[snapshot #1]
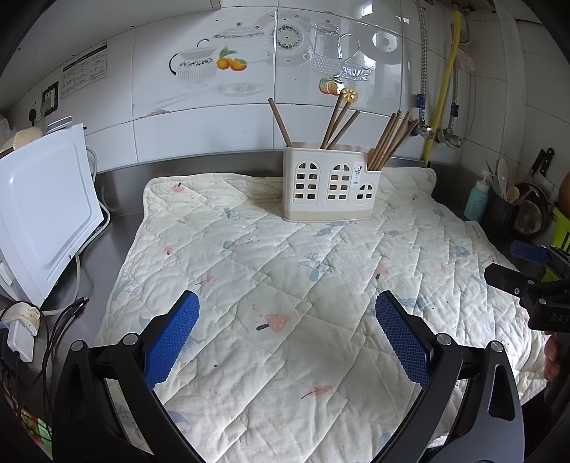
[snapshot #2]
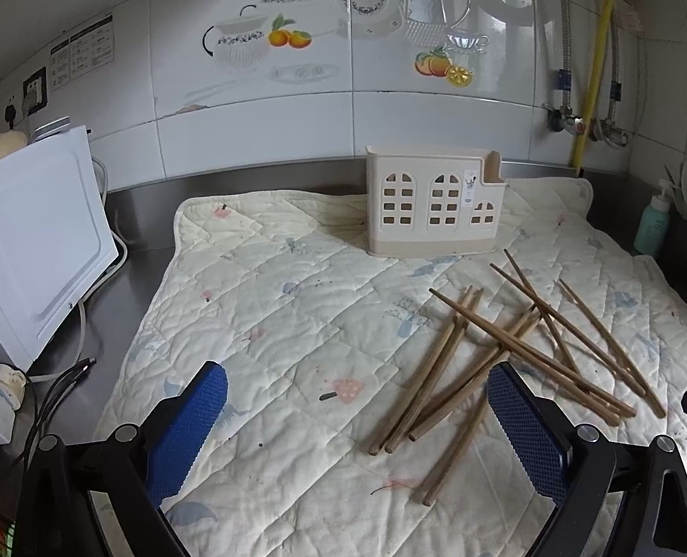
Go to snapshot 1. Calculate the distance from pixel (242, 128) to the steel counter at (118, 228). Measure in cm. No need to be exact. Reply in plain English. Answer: Just about 37 cm.
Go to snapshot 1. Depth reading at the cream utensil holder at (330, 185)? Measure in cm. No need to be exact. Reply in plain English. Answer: Its depth is about 39 cm.
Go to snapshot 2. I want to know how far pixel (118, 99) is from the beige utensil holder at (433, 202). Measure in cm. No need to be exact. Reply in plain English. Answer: Around 55 cm.
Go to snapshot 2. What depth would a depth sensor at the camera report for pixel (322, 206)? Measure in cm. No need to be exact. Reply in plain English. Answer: 49 cm, roughly.
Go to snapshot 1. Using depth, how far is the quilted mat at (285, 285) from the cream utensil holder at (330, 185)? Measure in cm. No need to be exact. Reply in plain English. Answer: About 21 cm.
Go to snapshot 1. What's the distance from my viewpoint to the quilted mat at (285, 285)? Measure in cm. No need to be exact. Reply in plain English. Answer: That's 28 cm.
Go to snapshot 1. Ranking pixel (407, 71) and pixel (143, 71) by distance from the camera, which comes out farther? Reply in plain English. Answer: Pixel (407, 71) is further away.
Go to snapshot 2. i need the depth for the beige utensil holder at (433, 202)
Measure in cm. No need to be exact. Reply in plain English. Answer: 40 cm.
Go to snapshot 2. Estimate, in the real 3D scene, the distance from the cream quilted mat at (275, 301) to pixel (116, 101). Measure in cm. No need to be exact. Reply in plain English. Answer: Roughly 46 cm.
